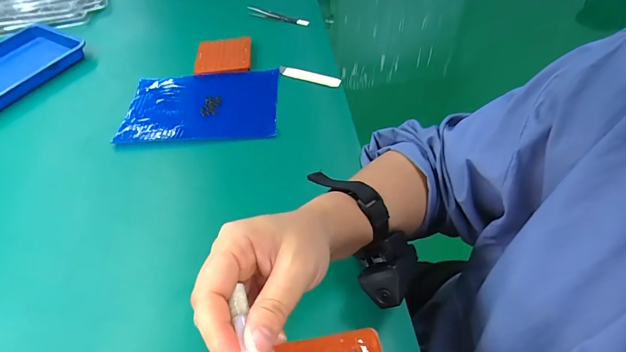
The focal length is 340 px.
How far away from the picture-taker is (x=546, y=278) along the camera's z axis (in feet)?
0.732

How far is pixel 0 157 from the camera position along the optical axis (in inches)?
18.28

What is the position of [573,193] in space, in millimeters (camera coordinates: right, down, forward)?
(159, 10, 218)

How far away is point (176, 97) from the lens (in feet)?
1.649

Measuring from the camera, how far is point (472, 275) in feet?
1.100

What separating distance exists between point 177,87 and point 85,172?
0.184 m

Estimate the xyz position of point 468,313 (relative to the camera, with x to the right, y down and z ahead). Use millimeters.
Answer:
(136, 121, 307)

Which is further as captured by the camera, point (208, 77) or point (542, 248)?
point (208, 77)

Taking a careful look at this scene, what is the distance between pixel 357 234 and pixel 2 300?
36.2 cm

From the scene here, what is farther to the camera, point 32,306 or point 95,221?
point 95,221

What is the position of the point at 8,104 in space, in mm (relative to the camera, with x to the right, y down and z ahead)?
(-484, -114, 513)

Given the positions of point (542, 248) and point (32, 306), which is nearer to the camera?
point (542, 248)

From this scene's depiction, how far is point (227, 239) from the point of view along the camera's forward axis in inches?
7.33

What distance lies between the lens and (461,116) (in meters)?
0.356

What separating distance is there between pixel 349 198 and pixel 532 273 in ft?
0.427

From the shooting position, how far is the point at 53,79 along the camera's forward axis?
55.1cm

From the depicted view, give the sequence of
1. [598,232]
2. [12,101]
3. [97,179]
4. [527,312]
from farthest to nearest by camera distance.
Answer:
[12,101]
[97,179]
[527,312]
[598,232]

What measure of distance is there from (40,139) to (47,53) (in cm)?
23.1

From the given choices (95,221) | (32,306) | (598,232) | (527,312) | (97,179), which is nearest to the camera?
(598,232)

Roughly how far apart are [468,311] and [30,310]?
41.6 centimetres

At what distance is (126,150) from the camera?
0.441 m

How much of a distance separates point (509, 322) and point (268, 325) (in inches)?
6.78

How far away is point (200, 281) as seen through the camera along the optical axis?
0.169 metres
